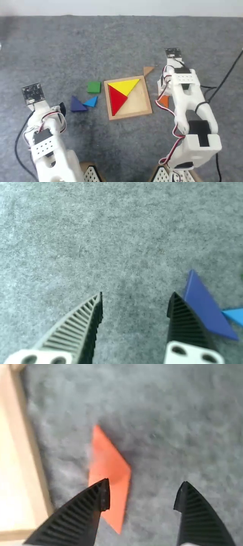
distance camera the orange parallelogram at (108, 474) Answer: 5.4 in.
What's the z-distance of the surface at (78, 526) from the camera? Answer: 3.5 in.
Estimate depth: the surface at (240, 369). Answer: 4.6 in.
